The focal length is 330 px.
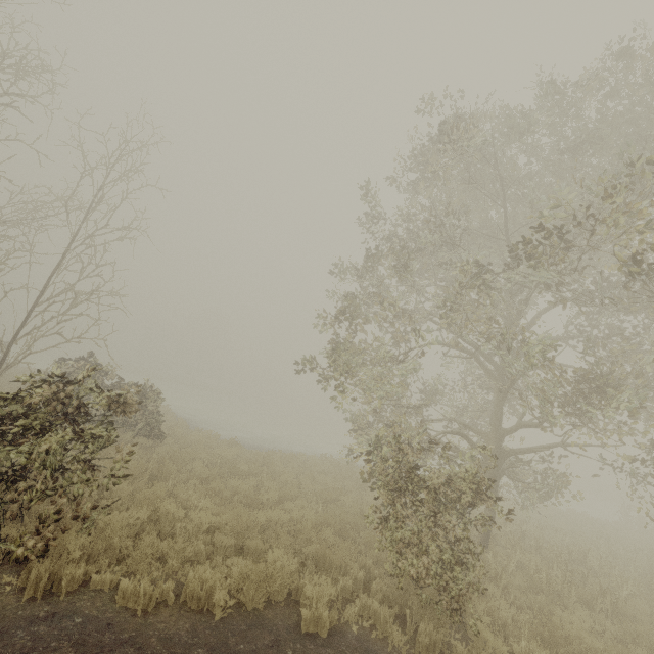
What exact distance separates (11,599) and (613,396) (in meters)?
11.1

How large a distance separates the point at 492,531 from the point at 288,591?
25.7 feet

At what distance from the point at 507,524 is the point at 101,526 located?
42.0ft

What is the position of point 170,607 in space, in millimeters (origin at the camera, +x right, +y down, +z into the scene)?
(-2294, 4101, 4781)

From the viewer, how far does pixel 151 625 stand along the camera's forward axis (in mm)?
4375

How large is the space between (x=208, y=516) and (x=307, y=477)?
6.10 m

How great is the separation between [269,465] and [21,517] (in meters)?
7.77

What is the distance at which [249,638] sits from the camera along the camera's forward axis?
15.1 feet

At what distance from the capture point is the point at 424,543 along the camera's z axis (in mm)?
5855

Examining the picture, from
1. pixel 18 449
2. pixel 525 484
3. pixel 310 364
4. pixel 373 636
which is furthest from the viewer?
pixel 525 484

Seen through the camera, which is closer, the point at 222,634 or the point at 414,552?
the point at 222,634

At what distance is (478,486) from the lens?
6.27m

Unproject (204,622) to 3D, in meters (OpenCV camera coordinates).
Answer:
(-1.74, 4.22, 4.66)

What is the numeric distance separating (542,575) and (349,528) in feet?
15.8

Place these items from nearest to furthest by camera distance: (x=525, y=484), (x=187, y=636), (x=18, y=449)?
(x=187, y=636)
(x=18, y=449)
(x=525, y=484)

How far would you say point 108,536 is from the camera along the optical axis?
5.62 m

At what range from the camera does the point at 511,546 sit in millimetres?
9953

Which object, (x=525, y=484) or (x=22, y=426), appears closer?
(x=22, y=426)

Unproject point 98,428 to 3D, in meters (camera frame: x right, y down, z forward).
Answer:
(-4.18, 1.86, 5.98)

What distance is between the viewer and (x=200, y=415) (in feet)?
86.7

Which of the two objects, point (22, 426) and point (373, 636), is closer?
point (22, 426)
